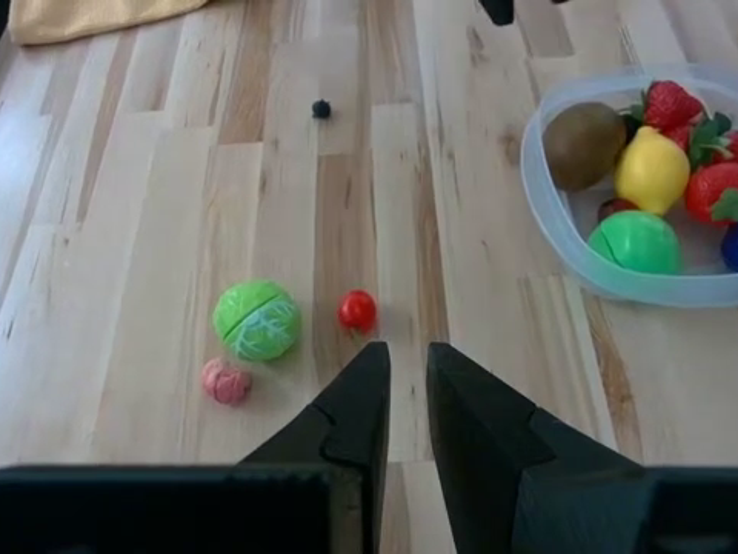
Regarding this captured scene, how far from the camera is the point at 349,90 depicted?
410 mm

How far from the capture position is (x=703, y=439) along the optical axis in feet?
0.876

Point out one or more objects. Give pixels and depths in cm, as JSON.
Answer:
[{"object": "yellow lemon", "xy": [652, 166], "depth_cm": 30.5}, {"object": "small dark berry", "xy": [323, 108], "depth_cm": 39.5}, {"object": "brown kiwi", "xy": [583, 142], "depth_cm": 31.4}, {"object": "green leafy ball", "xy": [255, 322], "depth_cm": 27.9}, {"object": "red berry", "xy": [355, 310], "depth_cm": 30.1}]

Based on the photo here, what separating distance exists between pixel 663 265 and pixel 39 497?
0.306 metres

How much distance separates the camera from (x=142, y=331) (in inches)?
12.68

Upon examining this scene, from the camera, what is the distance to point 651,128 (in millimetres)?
322

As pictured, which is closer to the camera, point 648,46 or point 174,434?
point 174,434

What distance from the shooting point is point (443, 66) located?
0.415 m

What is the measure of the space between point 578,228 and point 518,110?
114mm

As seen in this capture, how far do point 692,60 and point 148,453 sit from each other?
49.2cm

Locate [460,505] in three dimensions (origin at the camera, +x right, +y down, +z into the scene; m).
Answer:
(0.015, 0.038, 0.082)

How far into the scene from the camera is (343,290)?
1.067ft

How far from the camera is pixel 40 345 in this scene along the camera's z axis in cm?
32.3

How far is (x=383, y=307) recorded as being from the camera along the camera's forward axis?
1.041 ft

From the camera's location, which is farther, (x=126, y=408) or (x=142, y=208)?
(x=142, y=208)

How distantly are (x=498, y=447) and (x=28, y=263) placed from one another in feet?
1.278

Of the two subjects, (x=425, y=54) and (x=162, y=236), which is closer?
(x=162, y=236)

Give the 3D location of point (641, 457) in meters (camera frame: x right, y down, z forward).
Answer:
(0.147, 0.098, 0.265)
